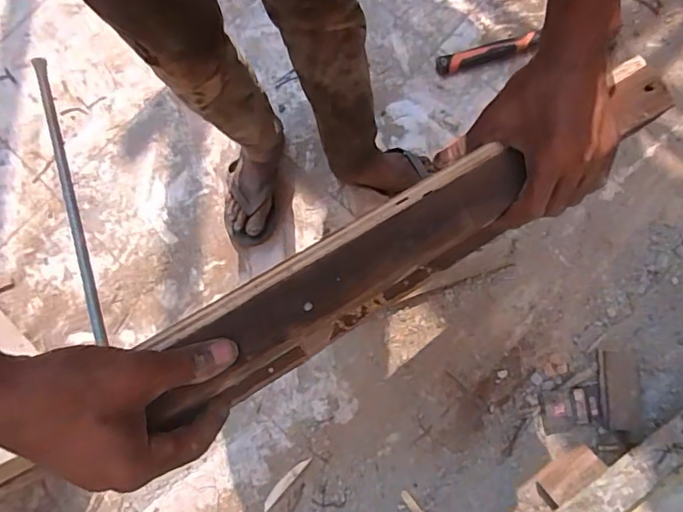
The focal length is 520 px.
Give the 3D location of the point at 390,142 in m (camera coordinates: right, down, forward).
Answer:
(0.104, -0.236, 1.071)

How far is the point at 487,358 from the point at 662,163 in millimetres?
521

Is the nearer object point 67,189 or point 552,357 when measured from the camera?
point 552,357

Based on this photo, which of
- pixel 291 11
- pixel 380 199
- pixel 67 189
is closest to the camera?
pixel 291 11

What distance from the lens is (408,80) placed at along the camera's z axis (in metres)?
1.090

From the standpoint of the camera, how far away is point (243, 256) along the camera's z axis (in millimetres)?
1080

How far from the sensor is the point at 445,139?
105.5cm

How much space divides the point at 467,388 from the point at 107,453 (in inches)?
30.13

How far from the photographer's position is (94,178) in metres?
1.167

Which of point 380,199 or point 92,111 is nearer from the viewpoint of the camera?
point 380,199

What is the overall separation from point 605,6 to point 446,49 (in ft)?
2.609

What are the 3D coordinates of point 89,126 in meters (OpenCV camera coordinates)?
(-0.559, -0.289, 1.198)

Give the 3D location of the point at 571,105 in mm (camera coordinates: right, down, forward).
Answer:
(170, -111, 370)

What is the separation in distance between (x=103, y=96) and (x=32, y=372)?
3.572 feet

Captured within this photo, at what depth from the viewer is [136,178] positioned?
45.48 inches

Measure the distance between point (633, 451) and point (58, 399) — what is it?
82.6cm

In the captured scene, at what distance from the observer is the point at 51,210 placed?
1.172 meters

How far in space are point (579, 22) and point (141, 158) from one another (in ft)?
3.306

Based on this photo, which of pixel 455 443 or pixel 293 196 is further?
pixel 293 196

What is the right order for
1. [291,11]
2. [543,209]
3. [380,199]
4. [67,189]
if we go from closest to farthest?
[543,209] < [291,11] < [380,199] < [67,189]

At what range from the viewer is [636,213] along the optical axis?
37.92 inches

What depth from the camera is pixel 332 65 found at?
769 mm

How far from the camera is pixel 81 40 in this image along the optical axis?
4.079 feet
